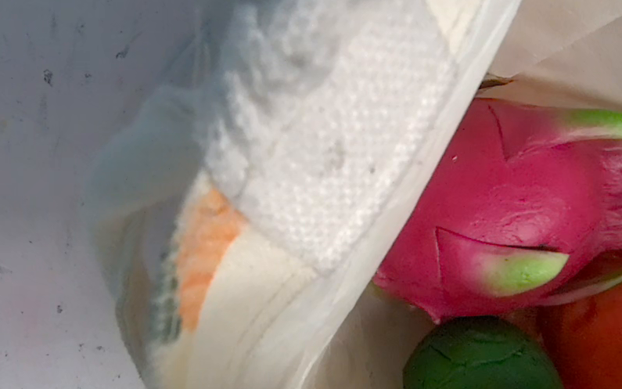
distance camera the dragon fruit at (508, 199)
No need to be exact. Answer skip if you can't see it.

About 7 inches

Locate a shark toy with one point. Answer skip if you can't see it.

skip

